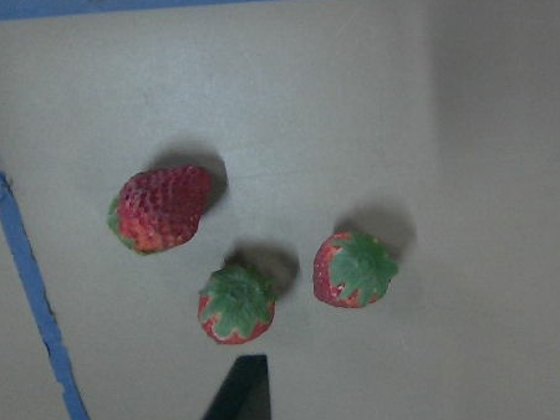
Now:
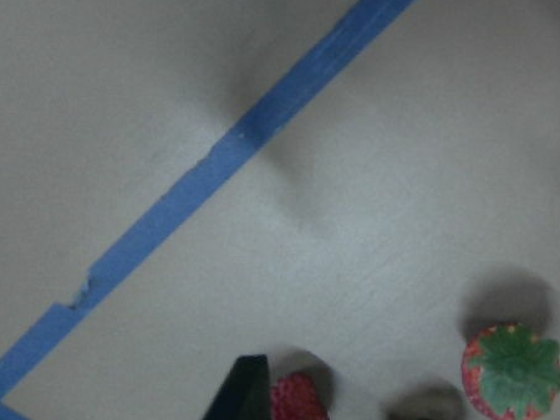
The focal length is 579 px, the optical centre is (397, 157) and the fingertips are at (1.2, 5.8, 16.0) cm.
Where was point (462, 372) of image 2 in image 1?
[321, 248]
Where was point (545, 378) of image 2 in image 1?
[379, 281]
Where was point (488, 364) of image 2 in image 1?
[348, 247]
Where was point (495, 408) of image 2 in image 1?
[332, 278]
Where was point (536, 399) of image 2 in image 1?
[363, 290]
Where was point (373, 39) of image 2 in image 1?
out of view
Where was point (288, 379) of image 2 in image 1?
[197, 167]
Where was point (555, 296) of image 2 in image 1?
[413, 245]
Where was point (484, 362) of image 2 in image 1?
[346, 245]
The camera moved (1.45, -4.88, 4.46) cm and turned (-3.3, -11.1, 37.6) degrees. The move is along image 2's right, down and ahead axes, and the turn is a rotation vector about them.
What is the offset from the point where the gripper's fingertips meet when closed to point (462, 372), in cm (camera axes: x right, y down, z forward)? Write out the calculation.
Same point in image 1: (321, 248)
Lens distortion: small
With the camera's turn undone = (321, 248) rotated by (3.3, 11.1, -37.6) degrees = (486, 208)
Disparity in y = 208 − 372 = -164 px
Pixels from centre = 208 − 157 = 51 px
Depth = (focal length × move down − pixels from centre × move ahead) ÷ disparity = (579 × (-4.88) − 51 × 4.46) ÷ (-164) = (-2825.52 − 227.46) ÷ (-164) = -3052.98 ÷ (-164) = 18.6 cm
Right of the camera = (x − centre x) × depth ÷ focal length = (462 − 397) × 18.6 ÷ 579 = 2.1 cm
Down from the camera = (y − centre y) × depth ÷ focal length = (372 − 157) × 18.6 ÷ 579 = 6.9 cm
Offset = (right, down, depth) − fingertips = (2.1, 6.9, 18.6) − (1.2, 5.8, 16.0) = (0.9, 1.1, 2.6) cm
Between the fingers? no
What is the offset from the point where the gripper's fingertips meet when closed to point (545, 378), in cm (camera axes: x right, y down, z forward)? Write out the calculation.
Same point in image 1: (379, 281)
Lens distortion: small
With the camera's turn undone = (379, 281) rotated by (3.3, 11.1, -37.6) degrees = (554, 200)
Disparity in y = 200 − 378 = -178 px
Pixels from centre = 200 − 157 = 43 px
Depth = (focal length × move down − pixels from centre × move ahead) ÷ disparity = (579 × (-4.88) − 43 × 4.46) ÷ (-178) = (-2825.52 − 191.78) ÷ (-178) = -3017.3 ÷ (-178) = 17.0 cm
Right of the camera = (x − centre x) × depth ÷ focal length = (545 − 397) × 17.0 ÷ 579 = 4.3 cm
Down from the camera = (y − centre y) × depth ÷ focal length = (378 − 157) × 17.0 ÷ 579 = 6.5 cm
Offset = (right, down, depth) − fingertips = (4.3, 6.5, 17.0) − (1.2, 5.8, 16.0) = (3.1, 0.7, 1.0) cm
Between the fingers? maybe
